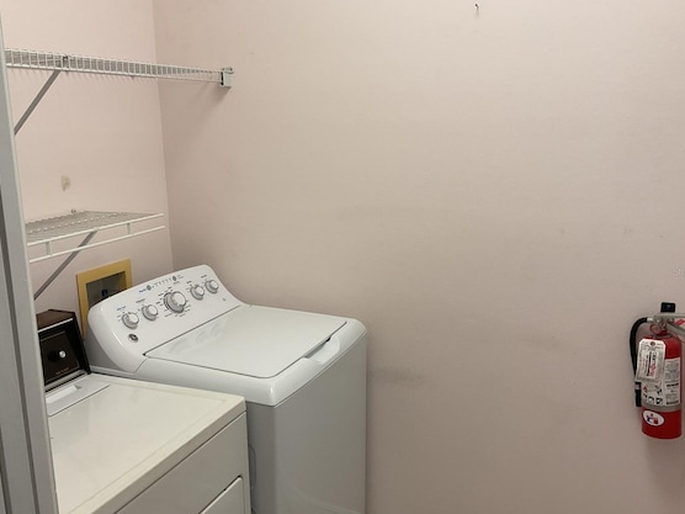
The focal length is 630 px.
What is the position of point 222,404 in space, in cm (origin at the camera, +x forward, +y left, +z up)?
(145, 28, -34)

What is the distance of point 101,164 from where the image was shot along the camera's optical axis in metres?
1.94

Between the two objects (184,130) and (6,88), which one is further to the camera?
(184,130)

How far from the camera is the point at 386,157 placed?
1.94m

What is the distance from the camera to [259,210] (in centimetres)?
212

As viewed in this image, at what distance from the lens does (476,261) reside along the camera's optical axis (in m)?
1.90

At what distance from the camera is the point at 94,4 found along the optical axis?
1.88 meters

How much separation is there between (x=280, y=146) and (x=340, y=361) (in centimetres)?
72

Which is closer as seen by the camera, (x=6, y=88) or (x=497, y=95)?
(x=6, y=88)

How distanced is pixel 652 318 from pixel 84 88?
68.1 inches

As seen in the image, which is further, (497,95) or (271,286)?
(271,286)

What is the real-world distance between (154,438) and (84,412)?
253 millimetres

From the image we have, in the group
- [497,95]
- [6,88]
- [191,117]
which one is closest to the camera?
[6,88]

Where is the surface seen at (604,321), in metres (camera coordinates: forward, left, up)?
(1.81, -0.74, -0.18)

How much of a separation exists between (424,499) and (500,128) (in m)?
1.23

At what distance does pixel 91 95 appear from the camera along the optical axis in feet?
6.20

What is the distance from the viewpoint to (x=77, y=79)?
183cm

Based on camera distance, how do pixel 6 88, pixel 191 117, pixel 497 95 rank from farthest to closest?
pixel 191 117
pixel 497 95
pixel 6 88

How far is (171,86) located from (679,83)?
153cm

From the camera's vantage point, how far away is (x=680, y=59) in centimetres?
162

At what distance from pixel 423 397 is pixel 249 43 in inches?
49.7

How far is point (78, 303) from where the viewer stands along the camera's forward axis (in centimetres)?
189

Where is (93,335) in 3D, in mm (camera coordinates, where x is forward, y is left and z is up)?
(1717, 685, -217)
